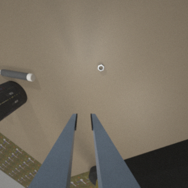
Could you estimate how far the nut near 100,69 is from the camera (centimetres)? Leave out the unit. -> 18
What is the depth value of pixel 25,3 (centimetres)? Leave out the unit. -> 16
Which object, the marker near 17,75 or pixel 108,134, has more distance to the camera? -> pixel 108,134
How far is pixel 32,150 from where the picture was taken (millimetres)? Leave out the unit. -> 363
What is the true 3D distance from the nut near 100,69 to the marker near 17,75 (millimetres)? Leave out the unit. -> 167
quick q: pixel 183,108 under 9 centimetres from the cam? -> No
